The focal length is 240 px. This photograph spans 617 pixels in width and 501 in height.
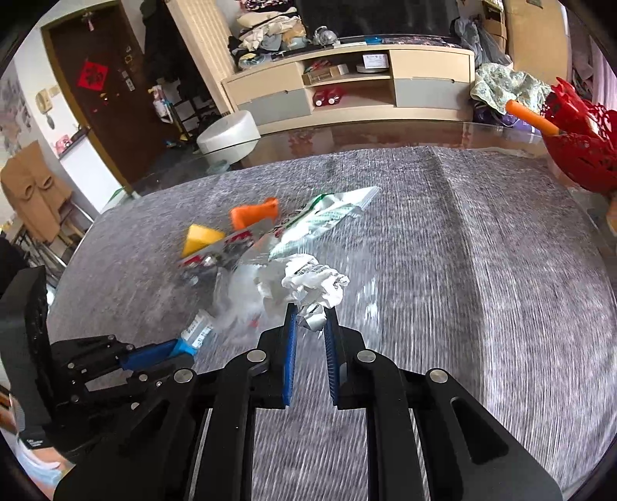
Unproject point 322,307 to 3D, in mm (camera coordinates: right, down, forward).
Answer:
(7, 25, 106)

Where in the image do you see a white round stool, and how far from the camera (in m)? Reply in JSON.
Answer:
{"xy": [230, 135], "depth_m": 1.030}

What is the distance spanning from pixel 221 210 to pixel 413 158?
25.2cm

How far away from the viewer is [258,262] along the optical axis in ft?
0.511

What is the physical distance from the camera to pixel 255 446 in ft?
0.390

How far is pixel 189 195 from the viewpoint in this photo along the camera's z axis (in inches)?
13.50

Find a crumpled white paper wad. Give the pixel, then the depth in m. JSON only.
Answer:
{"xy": [305, 283], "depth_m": 0.113}

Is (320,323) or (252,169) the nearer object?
(320,323)

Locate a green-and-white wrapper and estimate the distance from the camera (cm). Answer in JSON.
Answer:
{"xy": [328, 212], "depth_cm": 17.3}

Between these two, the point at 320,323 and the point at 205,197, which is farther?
the point at 205,197

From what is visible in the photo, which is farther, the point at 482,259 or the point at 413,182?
the point at 413,182

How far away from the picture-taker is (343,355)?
8.0 centimetres

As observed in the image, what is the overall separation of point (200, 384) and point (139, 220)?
418 mm

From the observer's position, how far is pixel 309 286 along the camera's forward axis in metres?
0.112

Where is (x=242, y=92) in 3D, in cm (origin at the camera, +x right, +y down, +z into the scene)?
(-40.2, -99.0, 117.2)

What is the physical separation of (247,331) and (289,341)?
3.98 inches

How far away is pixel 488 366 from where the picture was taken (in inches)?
4.27

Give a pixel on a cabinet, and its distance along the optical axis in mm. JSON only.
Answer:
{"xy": [347, 89], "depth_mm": 1272}

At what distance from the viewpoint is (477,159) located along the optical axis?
231 millimetres

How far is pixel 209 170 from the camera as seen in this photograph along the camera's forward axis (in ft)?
1.265

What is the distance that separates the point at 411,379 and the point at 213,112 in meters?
2.134
